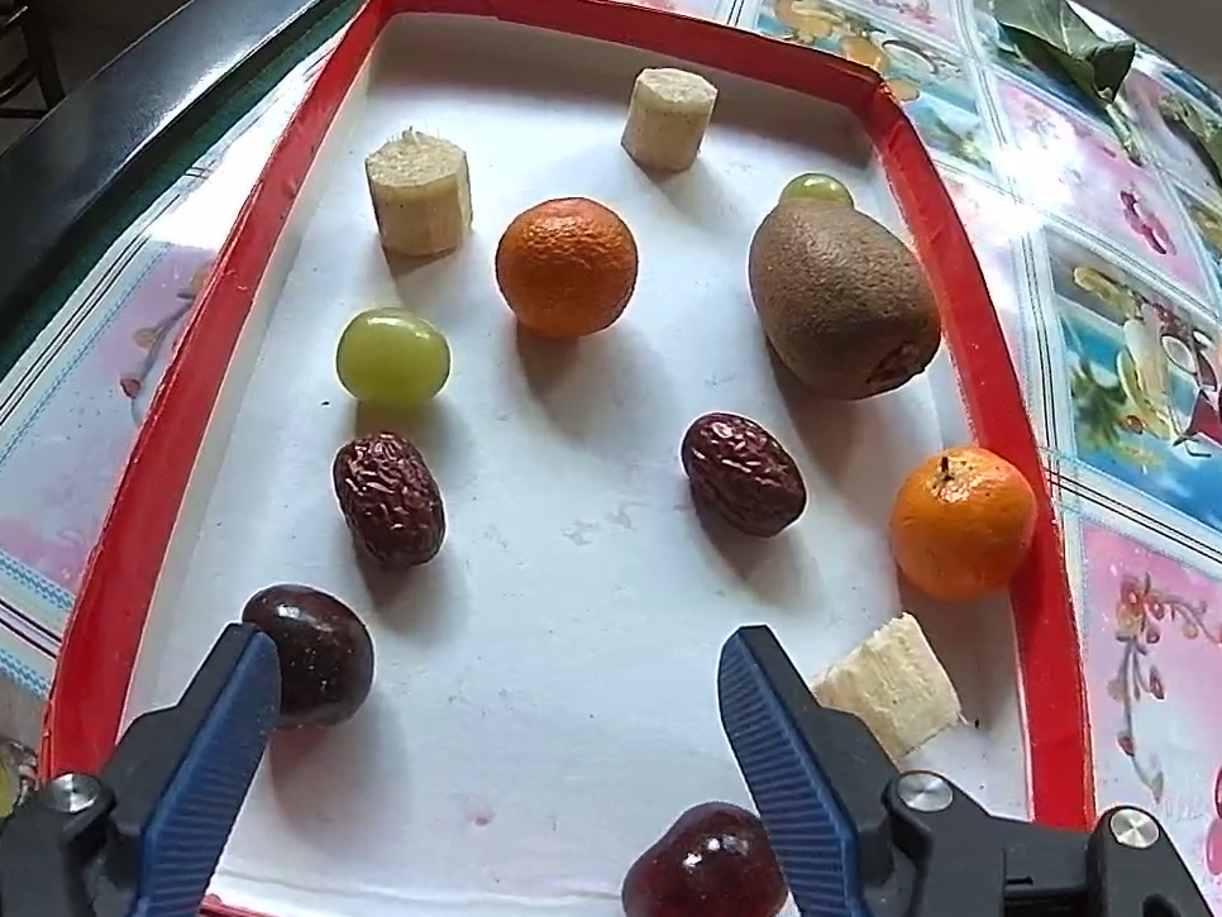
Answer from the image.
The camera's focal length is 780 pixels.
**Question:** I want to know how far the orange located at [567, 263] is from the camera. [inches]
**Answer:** 7.1

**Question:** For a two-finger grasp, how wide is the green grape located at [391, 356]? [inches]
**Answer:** 1.0

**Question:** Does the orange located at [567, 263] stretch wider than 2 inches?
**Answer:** nope

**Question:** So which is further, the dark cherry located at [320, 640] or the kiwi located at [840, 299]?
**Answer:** kiwi

